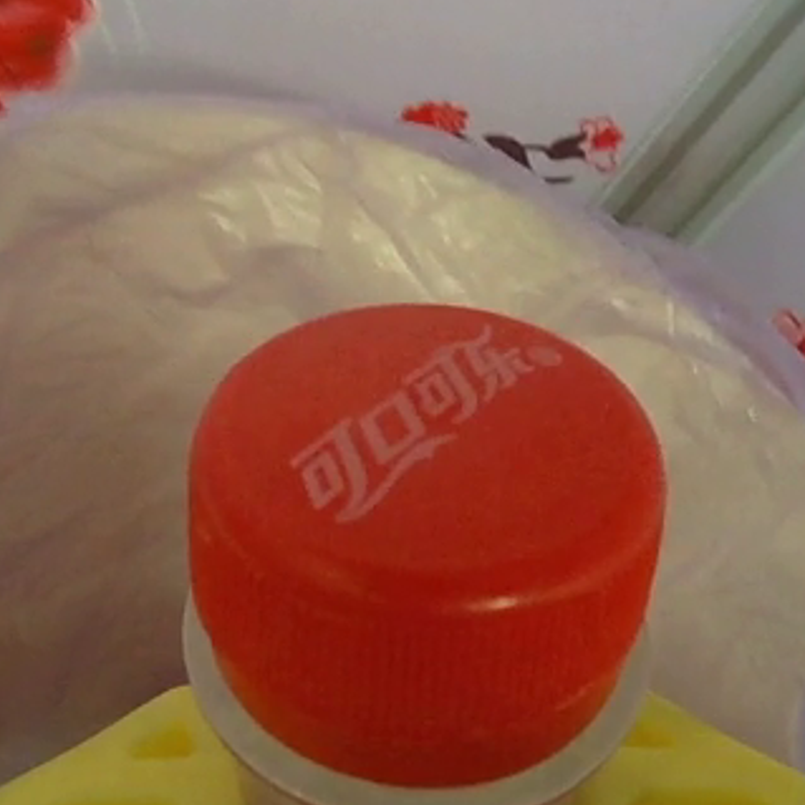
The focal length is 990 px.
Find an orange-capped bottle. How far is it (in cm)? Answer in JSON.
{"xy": [427, 483], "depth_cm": 6.8}
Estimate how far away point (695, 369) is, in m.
0.23
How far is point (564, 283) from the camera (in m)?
0.23
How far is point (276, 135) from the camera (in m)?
0.21
